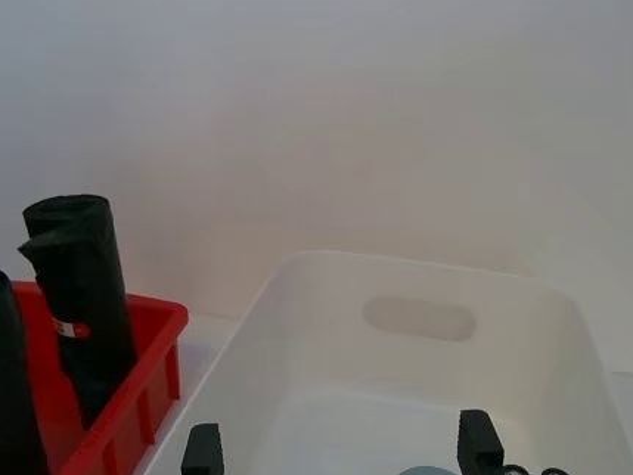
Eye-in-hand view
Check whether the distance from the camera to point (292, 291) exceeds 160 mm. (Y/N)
Y
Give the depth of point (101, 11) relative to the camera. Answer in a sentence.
The estimated depth of point (101, 11) from the camera is 435 mm.
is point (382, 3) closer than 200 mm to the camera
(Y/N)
N
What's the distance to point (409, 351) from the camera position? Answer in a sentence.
From where the picture was taken, point (409, 351) is about 415 mm away.
